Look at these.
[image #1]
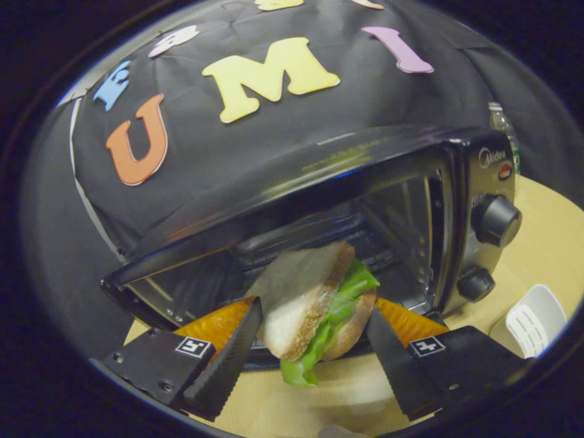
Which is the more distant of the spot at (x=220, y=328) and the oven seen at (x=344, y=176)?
That would be the spot at (x=220, y=328).
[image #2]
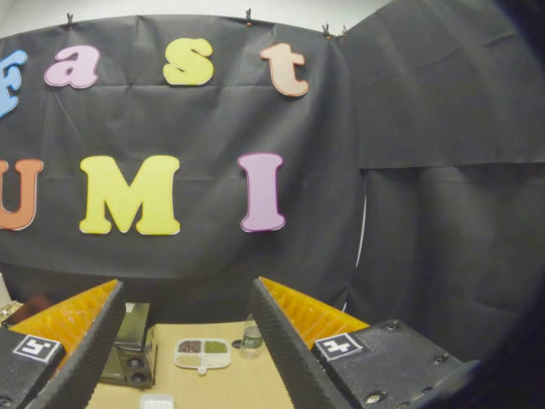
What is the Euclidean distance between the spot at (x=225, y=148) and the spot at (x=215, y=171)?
Estimated: 0.093 m.
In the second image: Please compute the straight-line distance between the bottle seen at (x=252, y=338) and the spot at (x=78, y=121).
About 0.949 m.
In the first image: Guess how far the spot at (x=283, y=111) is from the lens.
About 0.435 m.
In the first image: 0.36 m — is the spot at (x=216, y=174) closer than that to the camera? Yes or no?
No
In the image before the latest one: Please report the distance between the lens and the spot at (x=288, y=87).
It's 0.408 m away.
